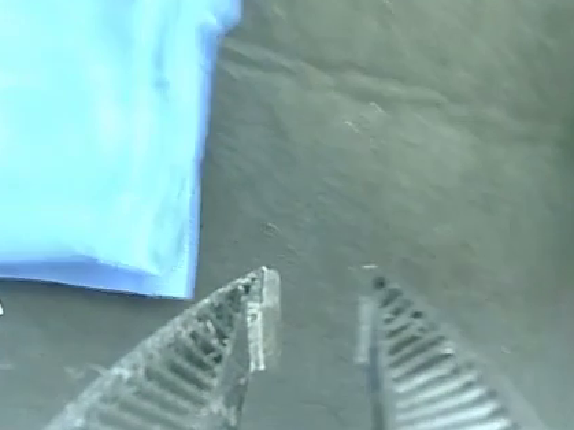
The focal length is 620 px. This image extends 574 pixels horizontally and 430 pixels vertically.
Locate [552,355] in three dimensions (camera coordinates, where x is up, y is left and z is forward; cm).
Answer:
(-5.0, -9.5, 22.5)

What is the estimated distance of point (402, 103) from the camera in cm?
21.7

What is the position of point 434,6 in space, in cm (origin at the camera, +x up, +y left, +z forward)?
(7.2, -5.1, 21.0)

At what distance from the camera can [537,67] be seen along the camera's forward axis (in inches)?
8.32

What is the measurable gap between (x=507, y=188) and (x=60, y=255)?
0.160m

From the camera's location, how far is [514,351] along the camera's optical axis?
22.6 cm

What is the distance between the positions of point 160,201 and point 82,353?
6.6cm

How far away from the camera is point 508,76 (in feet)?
0.698

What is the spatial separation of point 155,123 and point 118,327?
0.077 meters

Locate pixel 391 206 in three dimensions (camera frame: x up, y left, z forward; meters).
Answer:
(0.003, -0.037, 0.222)

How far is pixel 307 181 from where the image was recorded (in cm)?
22.3

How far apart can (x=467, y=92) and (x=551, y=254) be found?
64mm

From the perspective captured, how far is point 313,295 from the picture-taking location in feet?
0.751

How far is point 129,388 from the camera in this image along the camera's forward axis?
0.095 m

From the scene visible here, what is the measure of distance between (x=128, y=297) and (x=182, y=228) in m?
0.034

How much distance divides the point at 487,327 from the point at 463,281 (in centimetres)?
1.9

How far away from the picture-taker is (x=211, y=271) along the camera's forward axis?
23.0 cm

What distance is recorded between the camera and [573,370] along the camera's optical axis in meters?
0.225
